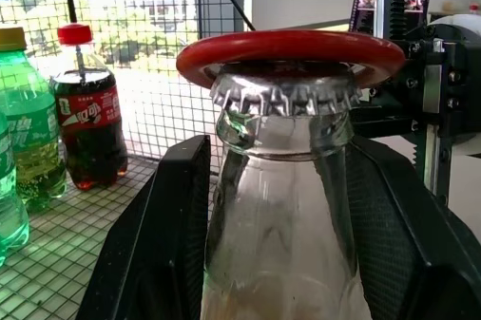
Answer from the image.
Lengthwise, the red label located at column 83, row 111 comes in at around 2.1 inches.
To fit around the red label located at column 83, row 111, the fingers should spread 1.2 inches.
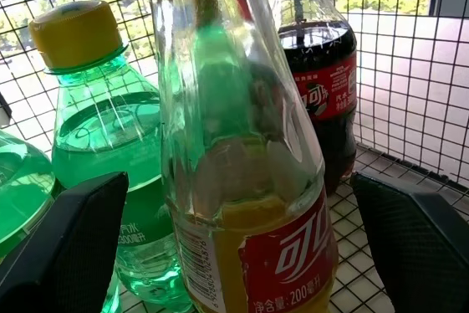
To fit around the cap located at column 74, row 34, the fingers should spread 1.1 inches.
